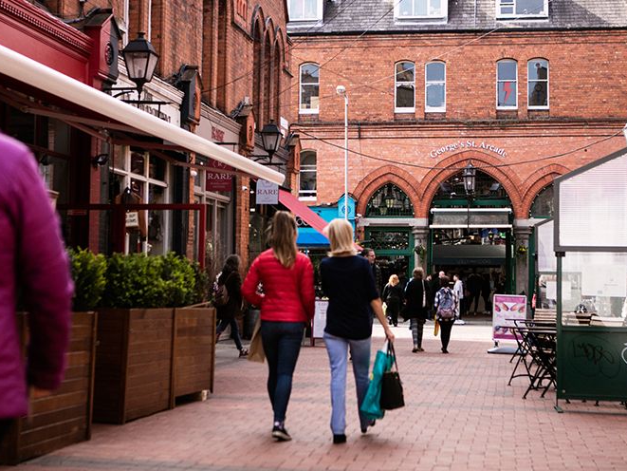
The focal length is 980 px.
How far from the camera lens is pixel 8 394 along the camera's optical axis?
2.63 m

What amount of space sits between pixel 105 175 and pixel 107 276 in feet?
20.4

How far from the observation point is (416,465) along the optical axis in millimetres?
6969

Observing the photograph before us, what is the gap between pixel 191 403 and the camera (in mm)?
10179

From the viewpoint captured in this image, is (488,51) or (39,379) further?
(488,51)

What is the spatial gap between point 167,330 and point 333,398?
2.18 metres

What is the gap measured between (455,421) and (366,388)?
162cm

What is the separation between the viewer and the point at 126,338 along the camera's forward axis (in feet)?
27.6

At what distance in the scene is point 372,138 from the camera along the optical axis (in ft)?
126

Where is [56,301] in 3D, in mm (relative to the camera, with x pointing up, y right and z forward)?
(-182, -709, 2721)

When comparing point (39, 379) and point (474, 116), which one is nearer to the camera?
point (39, 379)

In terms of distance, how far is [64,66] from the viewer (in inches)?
504

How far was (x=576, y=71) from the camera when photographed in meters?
37.5

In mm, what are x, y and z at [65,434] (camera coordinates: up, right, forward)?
(-1456, -1814, 7228)

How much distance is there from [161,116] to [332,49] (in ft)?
78.1

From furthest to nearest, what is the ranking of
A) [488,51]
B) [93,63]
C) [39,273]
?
1. [488,51]
2. [93,63]
3. [39,273]

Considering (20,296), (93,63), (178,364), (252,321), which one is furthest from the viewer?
(252,321)

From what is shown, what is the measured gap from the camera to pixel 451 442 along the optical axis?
8.03 metres

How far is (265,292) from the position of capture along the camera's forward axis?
8.20 metres

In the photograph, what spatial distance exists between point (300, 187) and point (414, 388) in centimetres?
2787

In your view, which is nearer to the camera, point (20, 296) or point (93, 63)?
point (20, 296)

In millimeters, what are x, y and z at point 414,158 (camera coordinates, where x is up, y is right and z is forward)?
(2997, 3935, 38084)

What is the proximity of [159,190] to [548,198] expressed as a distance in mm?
23088
